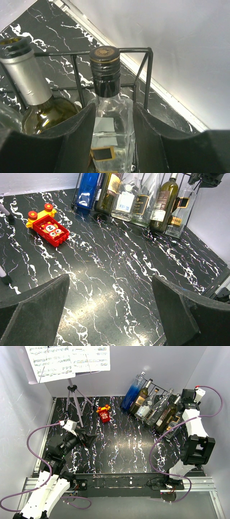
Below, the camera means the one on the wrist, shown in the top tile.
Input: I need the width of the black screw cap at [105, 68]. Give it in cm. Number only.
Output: 2.7
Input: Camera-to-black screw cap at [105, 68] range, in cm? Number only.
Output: 12.4
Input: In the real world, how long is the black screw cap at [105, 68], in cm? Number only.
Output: 5.1
